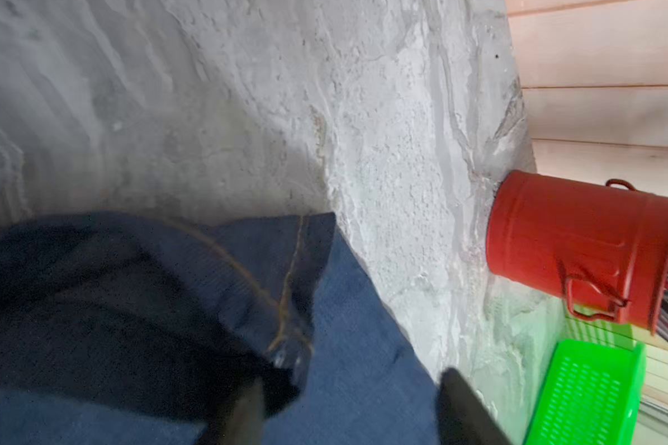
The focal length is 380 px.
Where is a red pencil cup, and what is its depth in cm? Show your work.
Pixel: (581, 240)
Opposite edges: (566, 302), (594, 184)
Size in pixels = sqrt((594 - 566)^2 + (302 - 184)^2) = 121 px
Actual size: about 8.5 cm
Depth = focal length * actual size / size in pixels = 380 * 8.5 / 121 = 26.7 cm
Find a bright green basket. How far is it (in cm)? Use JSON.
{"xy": [577, 442], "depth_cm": 47.6}
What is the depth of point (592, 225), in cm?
26.5
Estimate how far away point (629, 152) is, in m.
0.342
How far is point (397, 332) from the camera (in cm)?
21.7
